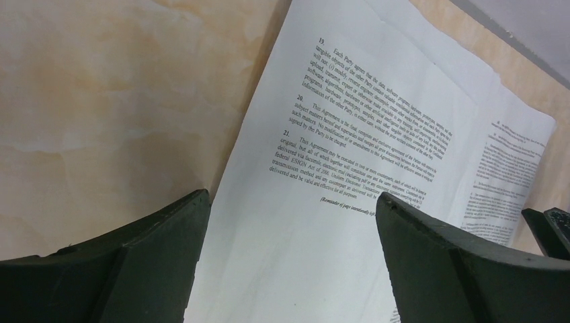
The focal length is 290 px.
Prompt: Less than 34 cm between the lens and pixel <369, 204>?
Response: Yes

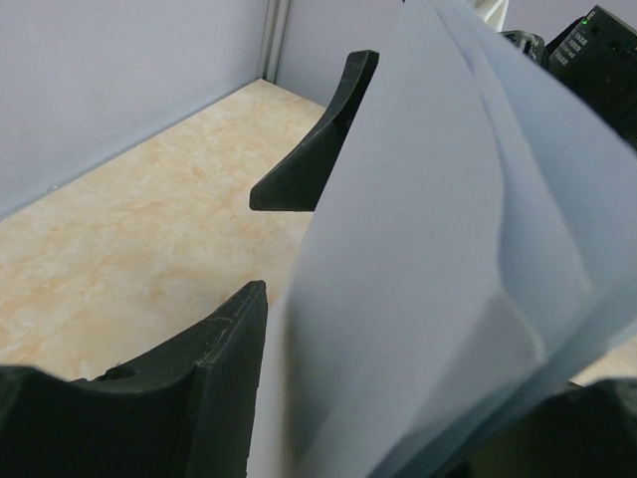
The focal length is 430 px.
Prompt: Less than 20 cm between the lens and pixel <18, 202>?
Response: No

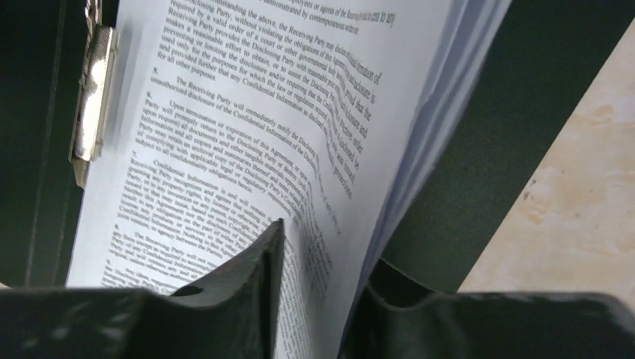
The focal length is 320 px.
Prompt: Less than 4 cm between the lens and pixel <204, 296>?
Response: No

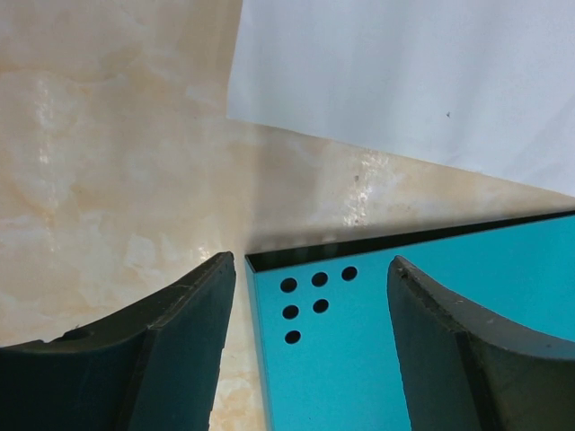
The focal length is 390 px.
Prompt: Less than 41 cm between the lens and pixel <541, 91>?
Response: Yes

